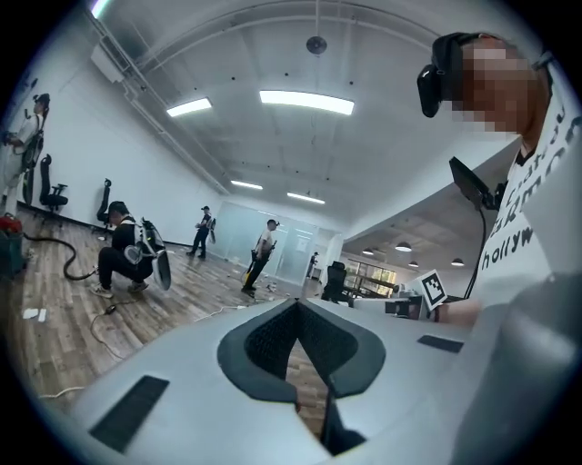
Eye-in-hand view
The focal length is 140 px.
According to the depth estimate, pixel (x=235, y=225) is 5.4 metres from the camera.
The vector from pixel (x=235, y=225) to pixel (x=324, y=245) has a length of 3.7 metres.
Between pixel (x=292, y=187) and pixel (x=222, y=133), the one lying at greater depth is pixel (x=292, y=187).
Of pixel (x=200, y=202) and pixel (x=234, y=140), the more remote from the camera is pixel (x=200, y=202).
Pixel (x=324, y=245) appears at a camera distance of 5.5 metres.
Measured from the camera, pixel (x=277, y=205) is 5.5 metres away.
